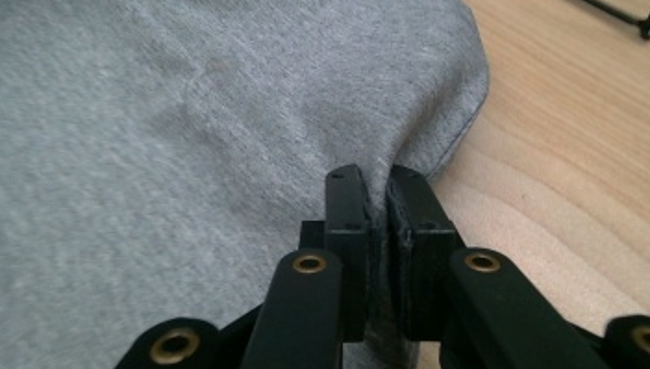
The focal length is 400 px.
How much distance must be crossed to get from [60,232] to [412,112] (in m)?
0.123

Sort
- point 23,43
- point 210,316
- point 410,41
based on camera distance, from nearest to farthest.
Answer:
1. point 210,316
2. point 410,41
3. point 23,43

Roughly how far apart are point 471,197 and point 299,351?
97mm

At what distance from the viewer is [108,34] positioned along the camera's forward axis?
18.0 cm

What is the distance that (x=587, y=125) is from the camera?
14.0 cm

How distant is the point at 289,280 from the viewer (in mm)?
66

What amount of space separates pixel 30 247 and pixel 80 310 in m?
0.035

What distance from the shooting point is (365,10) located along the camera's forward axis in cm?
15.7

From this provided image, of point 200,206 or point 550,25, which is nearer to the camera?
point 200,206

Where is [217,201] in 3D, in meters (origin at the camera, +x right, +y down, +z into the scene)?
(-0.035, 0.005, 0.134)

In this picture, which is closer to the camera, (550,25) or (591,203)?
(591,203)

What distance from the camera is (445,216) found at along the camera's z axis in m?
0.080

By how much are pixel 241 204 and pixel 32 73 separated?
12.8cm

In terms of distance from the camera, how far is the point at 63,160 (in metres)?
0.159

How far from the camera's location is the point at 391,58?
12.7cm

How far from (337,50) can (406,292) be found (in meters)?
0.099

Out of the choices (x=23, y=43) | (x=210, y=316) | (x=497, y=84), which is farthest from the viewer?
(x=23, y=43)

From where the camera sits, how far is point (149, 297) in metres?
0.118

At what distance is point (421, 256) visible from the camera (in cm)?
7.7

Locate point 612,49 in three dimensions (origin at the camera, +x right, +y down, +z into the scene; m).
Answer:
(0.114, -0.053, 0.153)

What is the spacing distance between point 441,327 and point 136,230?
0.101 m

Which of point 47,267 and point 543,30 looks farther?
point 543,30

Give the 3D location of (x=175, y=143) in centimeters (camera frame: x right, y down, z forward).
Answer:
(-5.6, -1.5, 15.3)
